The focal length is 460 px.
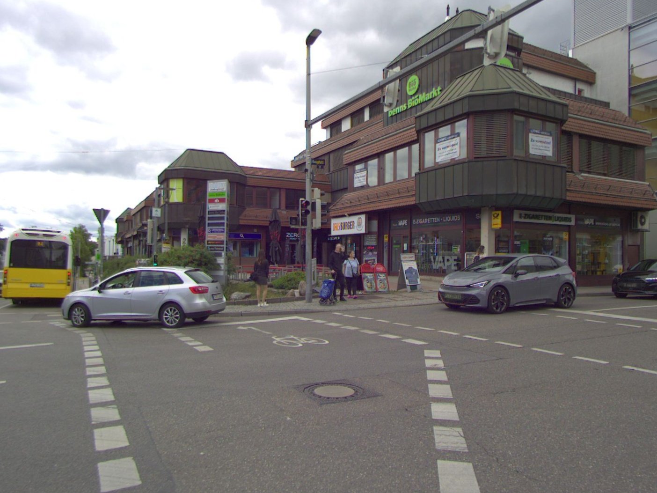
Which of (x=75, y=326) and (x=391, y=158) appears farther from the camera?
(x=391, y=158)

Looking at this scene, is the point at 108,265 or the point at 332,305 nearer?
the point at 332,305

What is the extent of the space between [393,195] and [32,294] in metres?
17.0

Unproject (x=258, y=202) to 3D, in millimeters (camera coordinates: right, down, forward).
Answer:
(-5871, -3454, 37892)

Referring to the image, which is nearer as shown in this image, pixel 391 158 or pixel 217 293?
pixel 217 293

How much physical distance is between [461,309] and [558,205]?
40.4ft

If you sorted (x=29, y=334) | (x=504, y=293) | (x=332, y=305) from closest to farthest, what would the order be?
(x=29, y=334), (x=504, y=293), (x=332, y=305)

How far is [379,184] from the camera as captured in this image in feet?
82.7

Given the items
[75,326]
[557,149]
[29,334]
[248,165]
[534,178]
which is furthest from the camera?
[248,165]

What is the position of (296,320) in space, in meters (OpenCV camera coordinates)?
(-0.77, 1.68, 10.84)

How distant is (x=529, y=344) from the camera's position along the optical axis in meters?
7.57

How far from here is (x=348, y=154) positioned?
2824 cm

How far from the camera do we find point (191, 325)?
10443mm

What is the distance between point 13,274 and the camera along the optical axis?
1850 cm

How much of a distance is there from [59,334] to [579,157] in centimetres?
2446

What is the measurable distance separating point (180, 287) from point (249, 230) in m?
26.7

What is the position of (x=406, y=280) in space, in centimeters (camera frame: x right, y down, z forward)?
(295, 126, 1770)

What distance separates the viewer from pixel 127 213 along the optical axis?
2837 inches

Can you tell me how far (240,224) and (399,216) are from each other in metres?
16.7

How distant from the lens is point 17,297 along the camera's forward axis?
20.8 meters

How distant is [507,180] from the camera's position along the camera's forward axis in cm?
1825

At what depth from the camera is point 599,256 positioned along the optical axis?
2458 centimetres

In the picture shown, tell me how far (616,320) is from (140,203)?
54.3m
